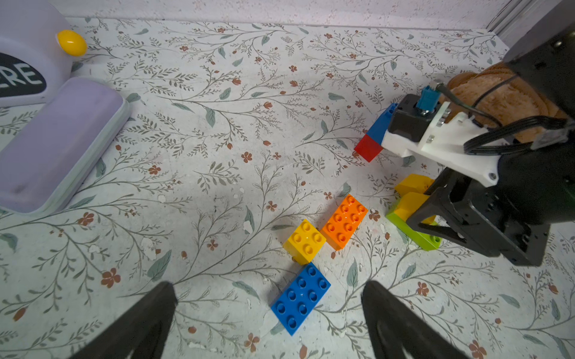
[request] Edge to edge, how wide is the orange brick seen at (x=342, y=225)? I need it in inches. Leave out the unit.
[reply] 1.3
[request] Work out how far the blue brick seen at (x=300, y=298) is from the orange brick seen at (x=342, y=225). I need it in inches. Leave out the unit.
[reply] 3.7
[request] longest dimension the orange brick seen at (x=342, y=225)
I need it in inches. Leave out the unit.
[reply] 2.6
